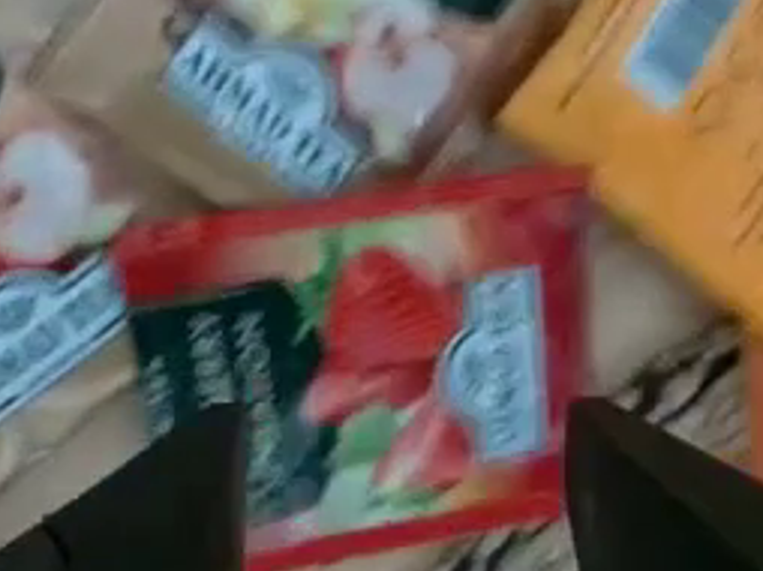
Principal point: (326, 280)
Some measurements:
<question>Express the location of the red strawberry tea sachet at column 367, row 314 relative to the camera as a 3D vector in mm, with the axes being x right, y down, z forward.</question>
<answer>(7, 6, 158)</answer>
